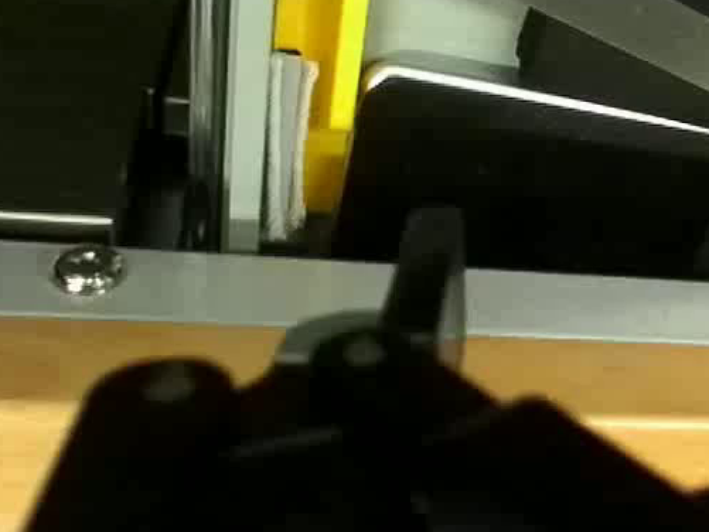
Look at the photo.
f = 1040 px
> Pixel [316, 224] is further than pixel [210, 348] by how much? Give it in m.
0.055
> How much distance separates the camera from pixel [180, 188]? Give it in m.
0.412
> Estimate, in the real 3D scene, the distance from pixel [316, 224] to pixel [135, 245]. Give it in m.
0.066
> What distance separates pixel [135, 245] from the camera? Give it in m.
0.405
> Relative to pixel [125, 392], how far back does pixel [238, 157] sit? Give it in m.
0.273
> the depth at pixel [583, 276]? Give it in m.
0.404
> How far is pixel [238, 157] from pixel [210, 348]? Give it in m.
0.070
